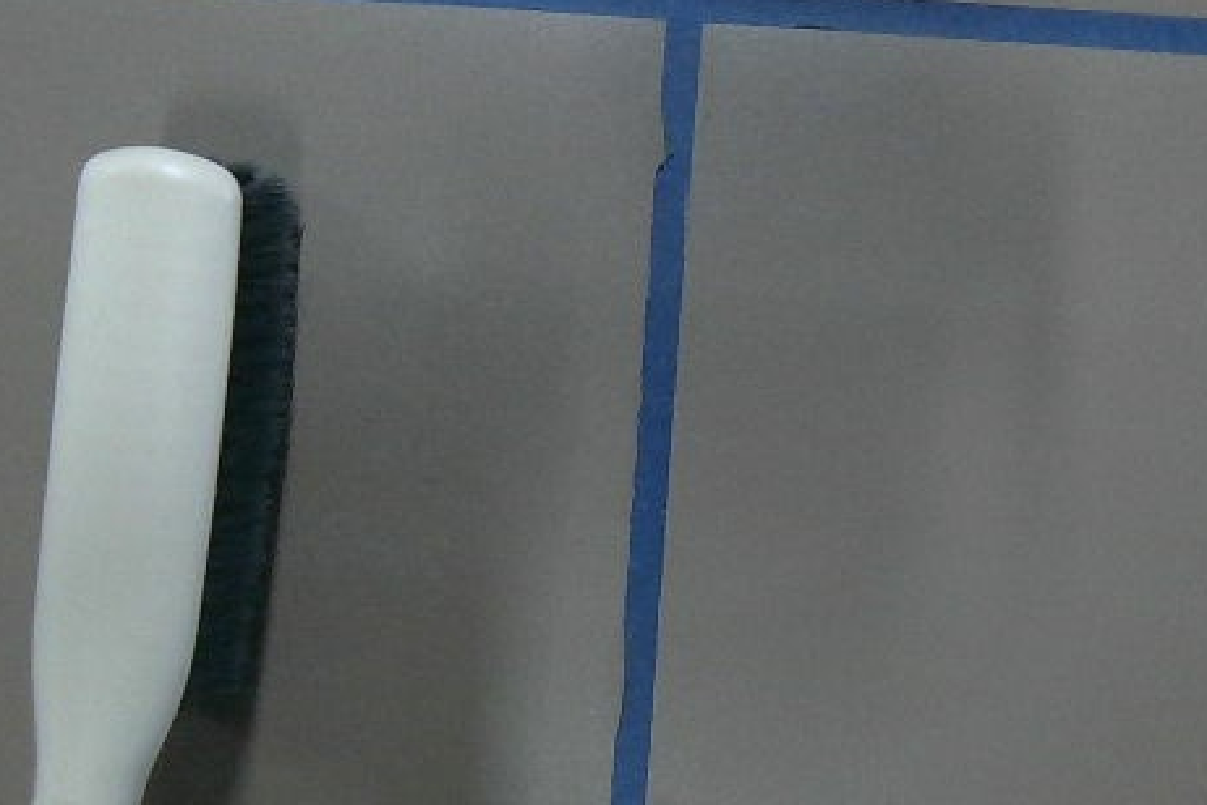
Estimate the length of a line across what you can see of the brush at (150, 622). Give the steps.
True size ≈ 6.2 cm
Endpoints: (35, 608), (258, 635)
Size in pixels = √((258 − 35)² + (635 − 608)²) = 225 px
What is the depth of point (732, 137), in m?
0.339
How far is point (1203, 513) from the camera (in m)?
0.340
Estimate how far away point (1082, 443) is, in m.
0.340
